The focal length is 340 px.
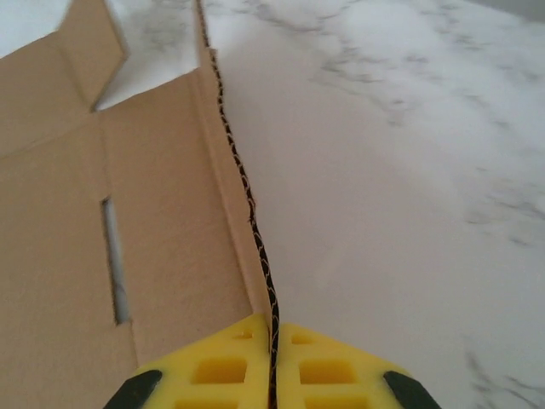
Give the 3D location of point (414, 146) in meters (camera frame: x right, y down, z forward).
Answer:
(0.056, -0.024, 0.132)

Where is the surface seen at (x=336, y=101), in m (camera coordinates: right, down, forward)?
(0.028, -0.046, 0.145)

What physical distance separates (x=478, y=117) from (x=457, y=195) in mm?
34

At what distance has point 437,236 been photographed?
121mm

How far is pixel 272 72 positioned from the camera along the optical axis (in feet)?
0.517

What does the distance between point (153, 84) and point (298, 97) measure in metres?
0.077

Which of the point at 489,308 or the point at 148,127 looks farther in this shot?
the point at 148,127

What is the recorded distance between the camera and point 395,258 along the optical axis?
0.401ft

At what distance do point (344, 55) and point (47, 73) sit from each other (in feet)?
0.517

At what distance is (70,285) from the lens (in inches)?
5.72

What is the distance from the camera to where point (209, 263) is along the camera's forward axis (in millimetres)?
135

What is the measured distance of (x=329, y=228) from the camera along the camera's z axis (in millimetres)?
131

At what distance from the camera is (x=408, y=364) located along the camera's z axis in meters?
0.112

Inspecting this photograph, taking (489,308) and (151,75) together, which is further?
(151,75)

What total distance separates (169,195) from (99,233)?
37mm

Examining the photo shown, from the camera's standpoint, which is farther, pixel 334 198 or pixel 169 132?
pixel 169 132

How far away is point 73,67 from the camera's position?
177 mm

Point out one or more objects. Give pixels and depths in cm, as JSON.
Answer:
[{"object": "cardboard", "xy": [60, 256], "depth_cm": 15.1}]
